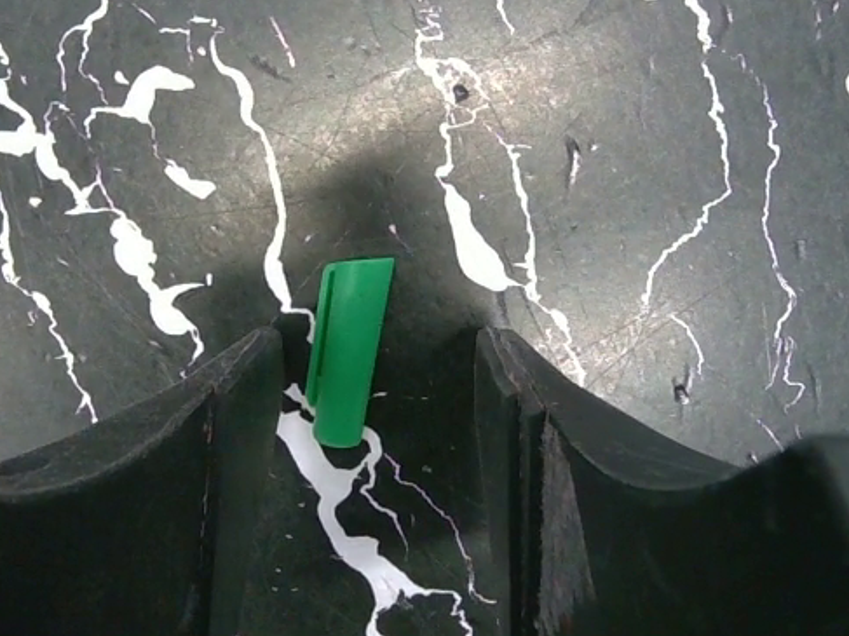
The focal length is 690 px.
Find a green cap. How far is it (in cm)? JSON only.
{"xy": [353, 284], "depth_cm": 14.4}
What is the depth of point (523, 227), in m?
0.15
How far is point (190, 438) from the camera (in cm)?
8.5
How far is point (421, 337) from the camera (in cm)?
15.5
